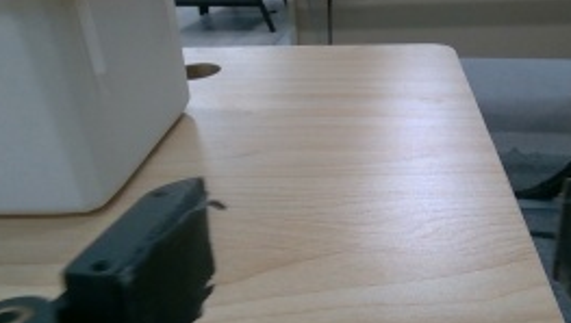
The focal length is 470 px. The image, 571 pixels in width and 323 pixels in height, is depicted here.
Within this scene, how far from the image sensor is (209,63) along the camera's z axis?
0.482m

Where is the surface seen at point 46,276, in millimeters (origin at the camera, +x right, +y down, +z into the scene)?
(-103, 51, 217)

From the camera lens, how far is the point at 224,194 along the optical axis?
10.39 inches

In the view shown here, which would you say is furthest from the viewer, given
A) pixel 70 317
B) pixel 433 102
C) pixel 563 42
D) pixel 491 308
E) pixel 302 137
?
pixel 563 42

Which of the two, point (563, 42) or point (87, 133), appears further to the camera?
point (563, 42)

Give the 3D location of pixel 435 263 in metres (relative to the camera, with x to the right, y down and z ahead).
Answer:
(0.065, 0.044, 0.195)

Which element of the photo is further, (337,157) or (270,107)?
(270,107)

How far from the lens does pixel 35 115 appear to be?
0.227 m

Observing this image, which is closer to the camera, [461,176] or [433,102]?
[461,176]

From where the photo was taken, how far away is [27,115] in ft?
0.747

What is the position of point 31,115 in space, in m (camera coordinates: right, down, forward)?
(-0.113, -0.020, 0.227)

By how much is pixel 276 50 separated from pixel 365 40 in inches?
42.92

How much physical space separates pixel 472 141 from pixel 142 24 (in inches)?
8.32

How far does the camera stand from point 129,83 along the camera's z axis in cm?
27.3

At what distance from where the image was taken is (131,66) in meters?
0.274

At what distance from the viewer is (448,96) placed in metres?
0.360

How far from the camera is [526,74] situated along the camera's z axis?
2.100m

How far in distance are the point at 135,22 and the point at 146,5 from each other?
0.060ft

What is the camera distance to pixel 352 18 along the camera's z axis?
1.500 m

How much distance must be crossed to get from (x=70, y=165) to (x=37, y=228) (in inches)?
1.59

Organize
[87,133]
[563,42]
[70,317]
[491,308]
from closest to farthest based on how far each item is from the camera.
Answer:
[70,317]
[491,308]
[87,133]
[563,42]

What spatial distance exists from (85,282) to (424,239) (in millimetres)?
170

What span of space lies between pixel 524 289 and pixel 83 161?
0.688 ft
